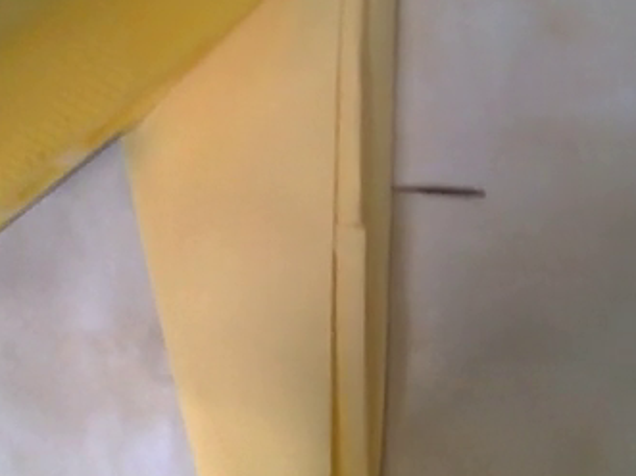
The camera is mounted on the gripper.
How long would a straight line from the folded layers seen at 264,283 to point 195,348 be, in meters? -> Around 0.017 metres.
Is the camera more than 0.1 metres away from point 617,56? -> No.
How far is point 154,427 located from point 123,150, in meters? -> Just about 0.039 metres.
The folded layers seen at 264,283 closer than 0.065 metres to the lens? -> No.
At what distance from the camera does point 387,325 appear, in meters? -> Roughly 0.082 metres from the viewpoint.
